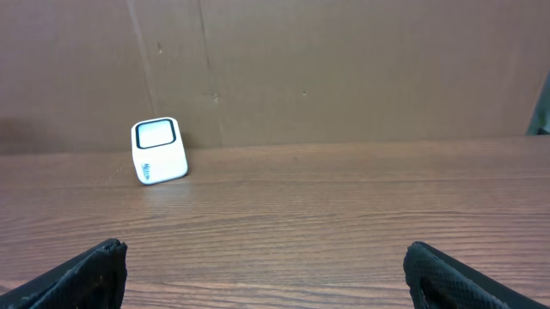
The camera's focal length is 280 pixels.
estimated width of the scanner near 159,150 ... 9.0 cm
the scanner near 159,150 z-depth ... 50.8 cm
